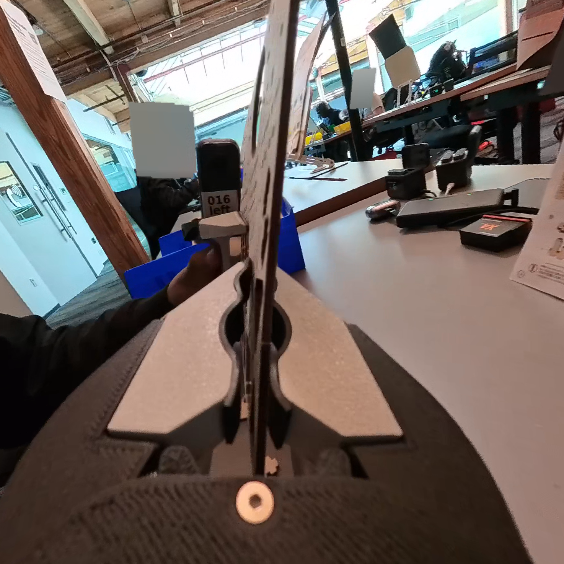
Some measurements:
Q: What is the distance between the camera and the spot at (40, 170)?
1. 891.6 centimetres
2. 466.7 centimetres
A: 2
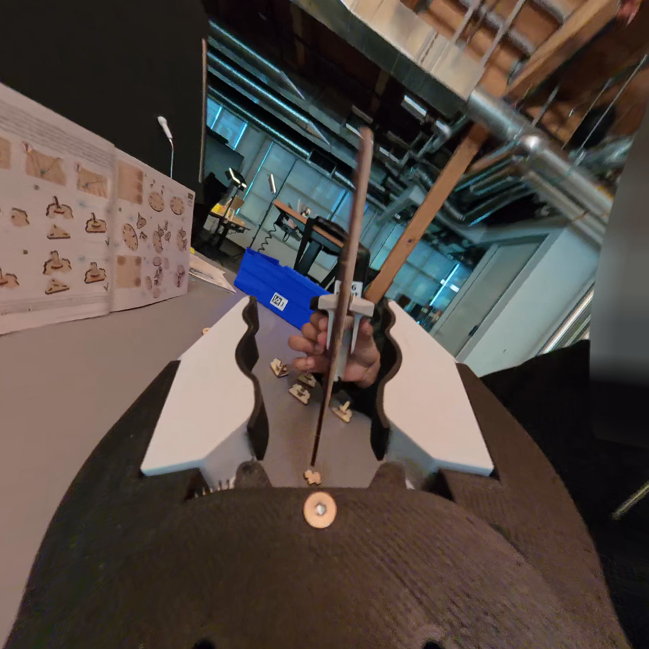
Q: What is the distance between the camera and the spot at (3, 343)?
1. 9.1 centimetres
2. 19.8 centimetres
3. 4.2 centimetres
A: 2
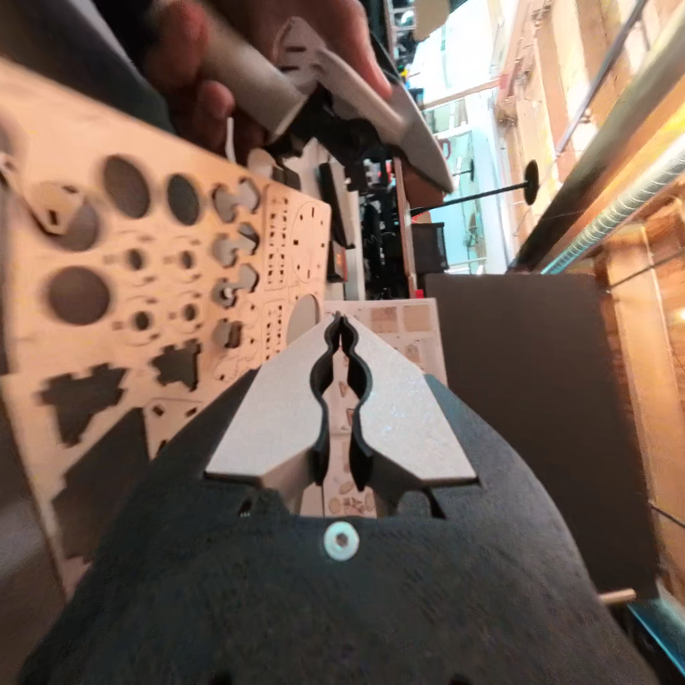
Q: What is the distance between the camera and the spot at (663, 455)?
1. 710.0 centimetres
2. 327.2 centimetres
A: 2
